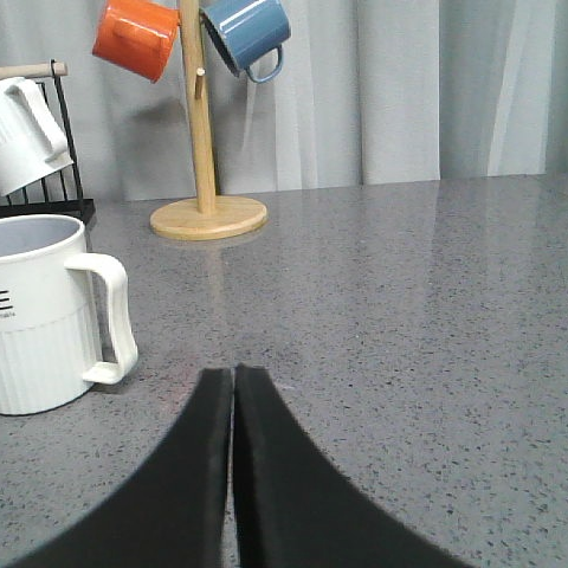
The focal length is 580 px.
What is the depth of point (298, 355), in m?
0.375
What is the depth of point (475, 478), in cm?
26.4
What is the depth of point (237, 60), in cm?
57.3
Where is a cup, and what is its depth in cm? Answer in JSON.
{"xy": [14, 272], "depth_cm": 29.8}
